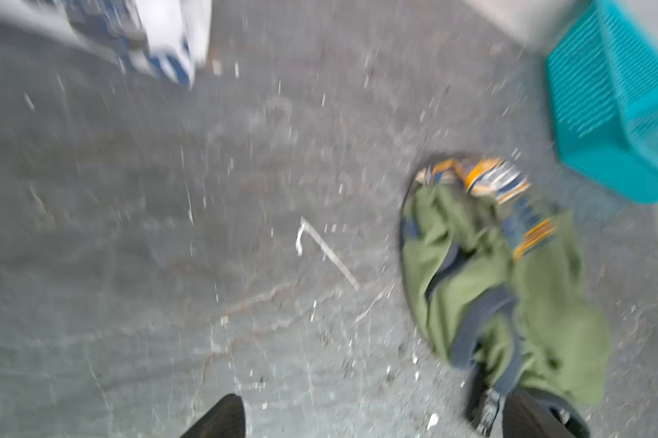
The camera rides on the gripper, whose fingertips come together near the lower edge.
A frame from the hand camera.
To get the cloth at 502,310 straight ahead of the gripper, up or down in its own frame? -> Down
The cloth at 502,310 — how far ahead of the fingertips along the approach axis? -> ~17.1 cm
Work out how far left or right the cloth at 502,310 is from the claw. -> Right: 12.2 cm
